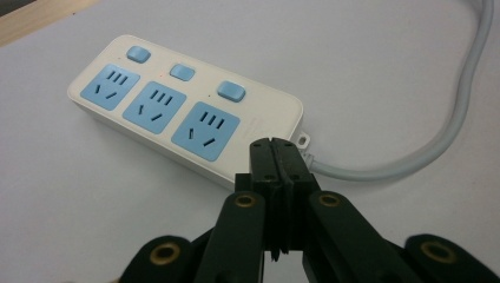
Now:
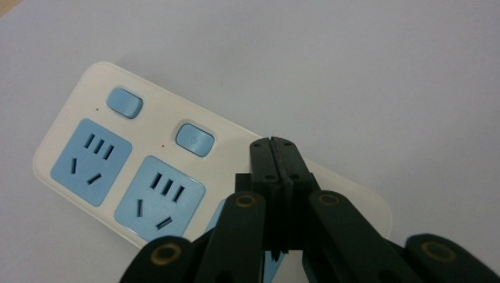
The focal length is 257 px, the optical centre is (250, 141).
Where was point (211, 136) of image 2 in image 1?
[193, 70]
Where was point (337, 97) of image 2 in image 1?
[279, 67]
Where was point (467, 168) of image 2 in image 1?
[361, 105]
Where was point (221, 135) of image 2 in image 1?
[200, 70]
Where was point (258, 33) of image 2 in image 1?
[229, 33]
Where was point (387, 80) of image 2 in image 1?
[310, 59]
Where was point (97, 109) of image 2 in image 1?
[119, 58]
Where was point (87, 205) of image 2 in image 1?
[104, 110]
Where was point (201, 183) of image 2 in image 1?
[184, 94]
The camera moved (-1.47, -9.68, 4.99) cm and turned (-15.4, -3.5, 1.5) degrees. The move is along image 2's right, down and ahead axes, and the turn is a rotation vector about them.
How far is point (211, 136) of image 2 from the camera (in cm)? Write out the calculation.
In image 1: (193, 70)
Lens distortion: small
With the camera's turn undone = (193, 70) rotated by (15.4, 3.5, -1.5) degrees = (201, -9)
Parallax in y = -9 - 136 = -145 px
Pixels from centre = -9 - 141 = -150 px
Depth = (focal length * move down - pixels from centre * move ahead) / parallax = (257 * (-9.68) - (-150) * 4.99) / (-145) = (-2487.76 - (-748.5)) / (-145) = -1739.26 / (-145) = 12.0 cm
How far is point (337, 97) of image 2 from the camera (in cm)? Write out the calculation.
In image 1: (279, 67)
Lens distortion: small
With the camera's turn undone = (279, 67) rotated by (15.4, 3.5, -1.5) degrees = (297, -19)
Parallax in y = -19 - 97 = -116 px
Pixels from centre = -19 - 141 = -160 px
Depth = (focal length * move down - pixels from centre * move ahead) / parallax = (257 * (-9.68) - (-160) * 4.99) / (-116) = (-2487.76 - (-798.4)) / (-116) = -1689.36 / (-116) = 14.6 cm
